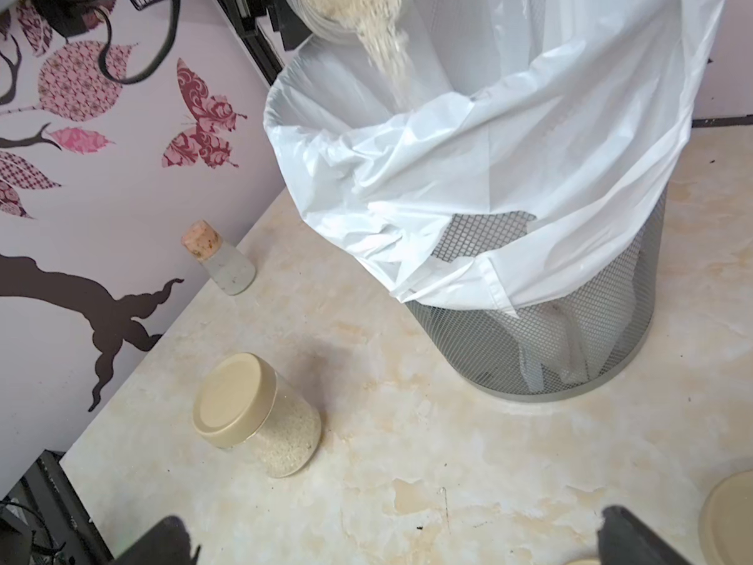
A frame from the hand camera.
[request] Answer farther or closer: relative to the camera, which way must the corked bottle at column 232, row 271 move to reach the jar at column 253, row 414?
[reply] Closer.
[request] hey, quick one: which side does the jar need to scoot toward to be centred horizontally in the picture?
[reply] Right.
[request] Image-space vertical direction needed to move the corked bottle onto the jar: up or down?
[reply] Down.
